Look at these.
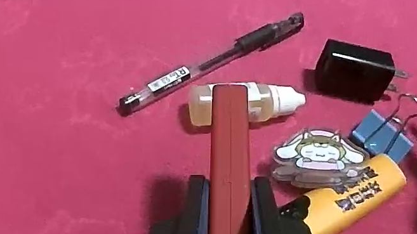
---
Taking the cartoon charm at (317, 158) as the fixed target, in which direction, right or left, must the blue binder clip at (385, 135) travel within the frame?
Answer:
left
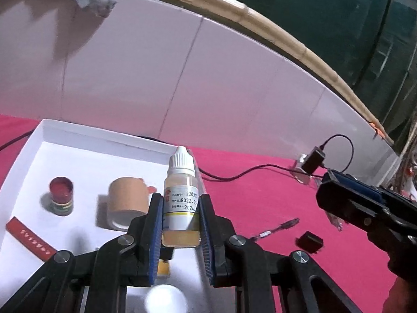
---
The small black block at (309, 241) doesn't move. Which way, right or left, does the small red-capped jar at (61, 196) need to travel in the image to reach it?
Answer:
right
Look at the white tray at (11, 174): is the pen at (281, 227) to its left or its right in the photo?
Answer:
right
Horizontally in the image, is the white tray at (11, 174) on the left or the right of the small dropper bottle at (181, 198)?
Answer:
left
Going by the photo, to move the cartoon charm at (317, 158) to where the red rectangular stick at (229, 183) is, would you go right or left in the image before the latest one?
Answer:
left
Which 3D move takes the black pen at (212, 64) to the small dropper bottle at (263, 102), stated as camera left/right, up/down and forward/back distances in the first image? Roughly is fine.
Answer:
right by 26mm, then down by 22mm, then back by 29mm
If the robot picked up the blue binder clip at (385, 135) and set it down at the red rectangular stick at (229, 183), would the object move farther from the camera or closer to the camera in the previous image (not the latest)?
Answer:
closer
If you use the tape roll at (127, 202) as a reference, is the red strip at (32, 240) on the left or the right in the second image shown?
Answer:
left
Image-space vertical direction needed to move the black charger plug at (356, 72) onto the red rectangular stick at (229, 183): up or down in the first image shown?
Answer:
down
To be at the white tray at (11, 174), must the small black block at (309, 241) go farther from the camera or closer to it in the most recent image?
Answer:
closer
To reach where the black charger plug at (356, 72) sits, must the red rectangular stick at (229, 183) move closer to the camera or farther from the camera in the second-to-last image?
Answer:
farther
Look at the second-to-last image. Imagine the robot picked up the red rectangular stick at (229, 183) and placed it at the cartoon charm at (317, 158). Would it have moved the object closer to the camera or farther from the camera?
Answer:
farther
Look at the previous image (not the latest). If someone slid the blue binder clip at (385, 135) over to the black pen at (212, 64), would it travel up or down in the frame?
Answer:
up
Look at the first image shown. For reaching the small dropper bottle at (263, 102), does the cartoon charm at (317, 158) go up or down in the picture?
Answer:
up
